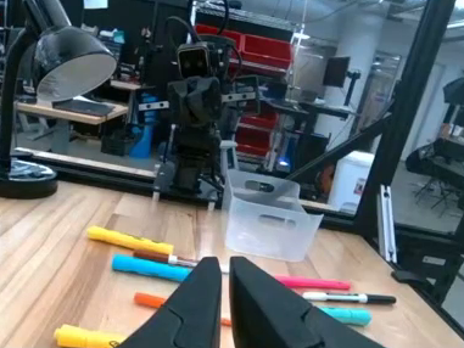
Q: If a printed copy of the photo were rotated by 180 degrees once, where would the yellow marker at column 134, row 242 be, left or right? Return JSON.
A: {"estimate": "right"}
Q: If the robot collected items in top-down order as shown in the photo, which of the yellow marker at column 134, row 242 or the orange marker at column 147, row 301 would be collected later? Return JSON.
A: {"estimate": "the orange marker"}
